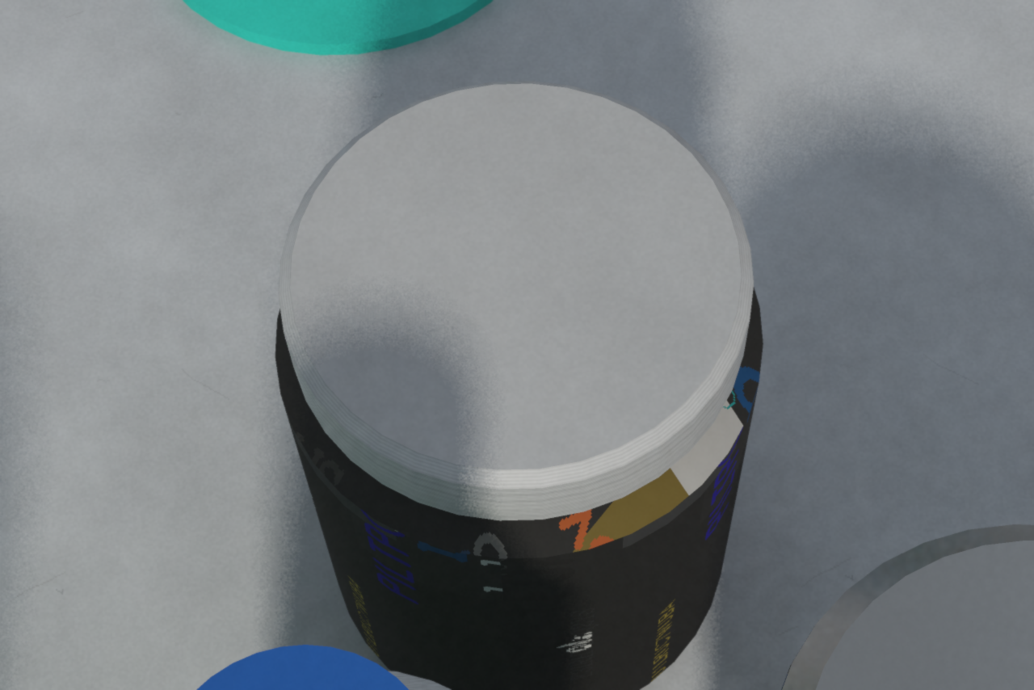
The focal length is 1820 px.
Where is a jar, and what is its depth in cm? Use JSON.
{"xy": [521, 384], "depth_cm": 25.8}
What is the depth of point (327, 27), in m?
0.419
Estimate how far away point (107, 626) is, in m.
0.354
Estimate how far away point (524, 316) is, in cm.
26.3
